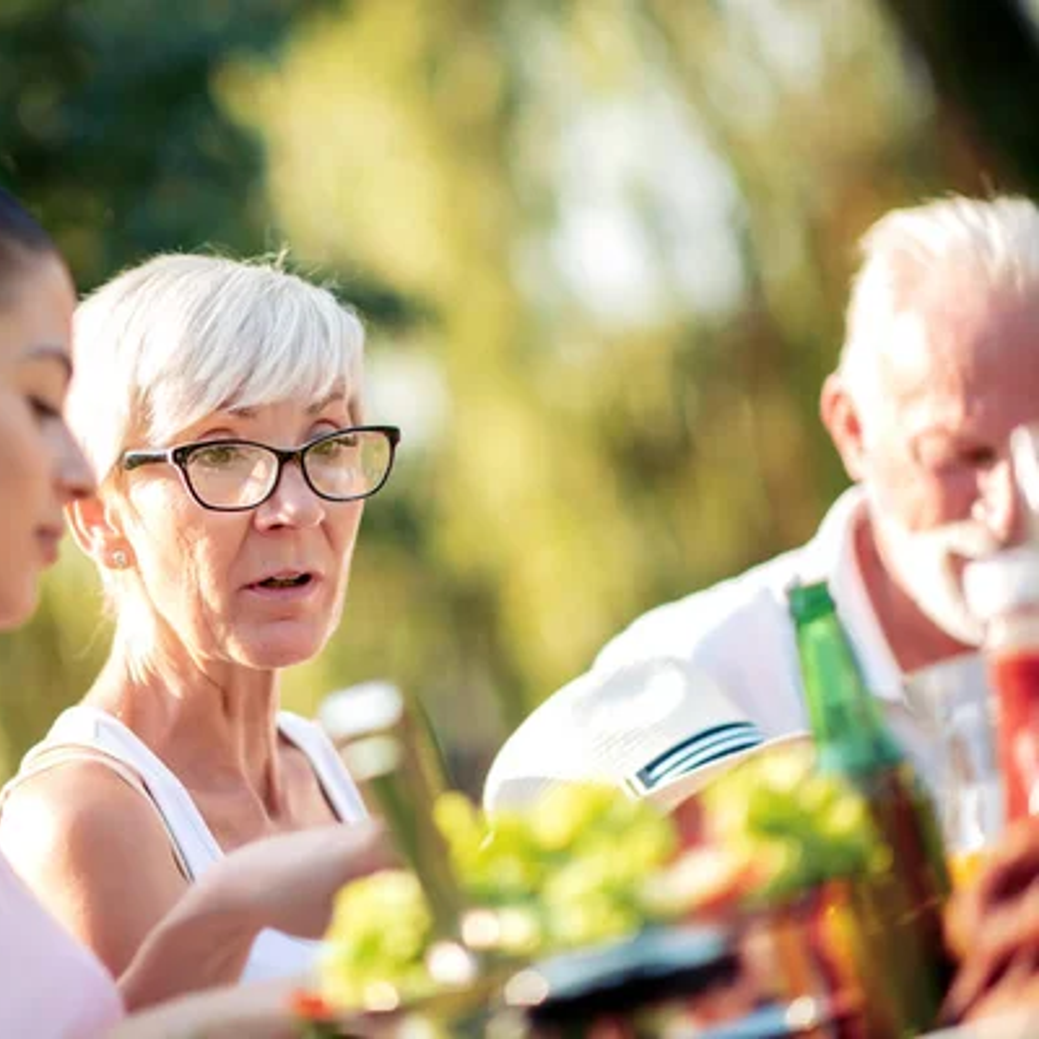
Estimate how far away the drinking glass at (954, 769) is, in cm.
161.9
